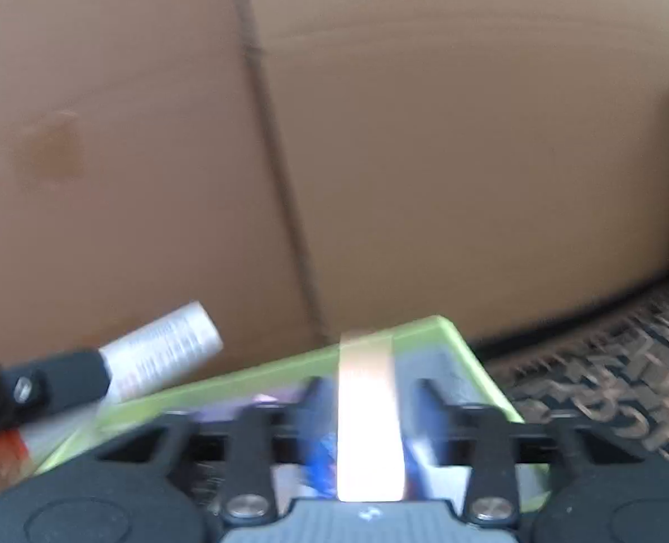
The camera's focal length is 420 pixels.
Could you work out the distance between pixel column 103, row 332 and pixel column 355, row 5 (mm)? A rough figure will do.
302

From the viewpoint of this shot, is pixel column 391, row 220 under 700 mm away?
yes

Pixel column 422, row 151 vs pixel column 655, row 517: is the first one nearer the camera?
no

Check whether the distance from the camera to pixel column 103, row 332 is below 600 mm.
yes

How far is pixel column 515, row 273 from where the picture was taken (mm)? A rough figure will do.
315

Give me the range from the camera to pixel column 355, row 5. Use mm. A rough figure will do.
261

